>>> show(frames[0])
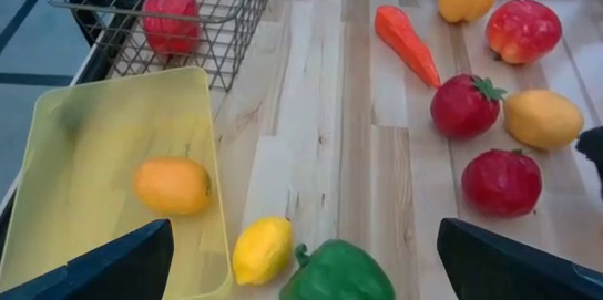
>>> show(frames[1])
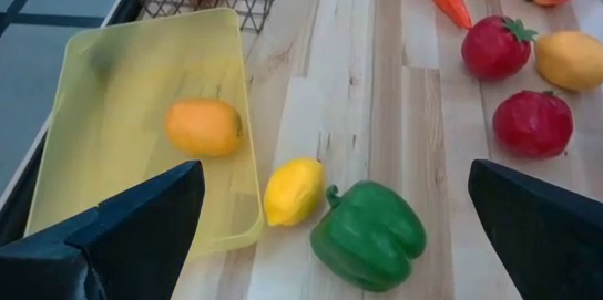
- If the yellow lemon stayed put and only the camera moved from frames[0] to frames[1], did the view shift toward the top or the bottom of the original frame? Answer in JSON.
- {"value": "the bottom"}
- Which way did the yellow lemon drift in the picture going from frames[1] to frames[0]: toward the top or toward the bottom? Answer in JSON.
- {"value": "toward the bottom"}
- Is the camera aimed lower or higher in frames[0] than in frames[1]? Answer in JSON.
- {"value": "higher"}
